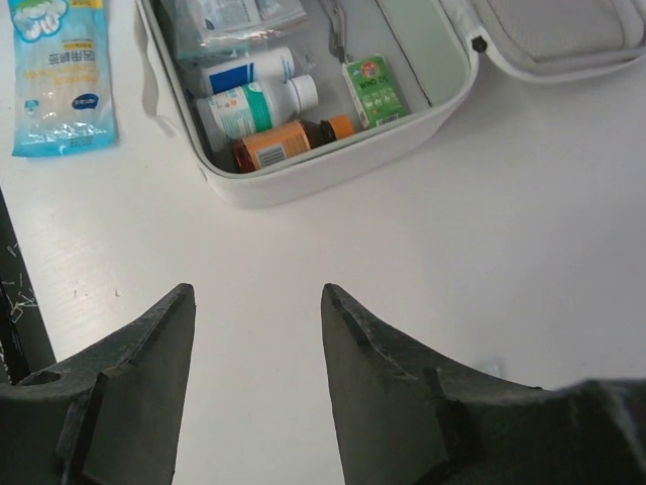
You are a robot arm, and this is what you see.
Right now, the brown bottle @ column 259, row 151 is 8.4 inches from the gripper tips.
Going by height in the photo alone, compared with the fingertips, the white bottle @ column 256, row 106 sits higher.
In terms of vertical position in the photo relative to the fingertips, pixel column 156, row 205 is further up.
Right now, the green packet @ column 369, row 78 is 11.6 inches from the gripper tips.
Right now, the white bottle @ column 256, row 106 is 9.5 inches from the gripper tips.
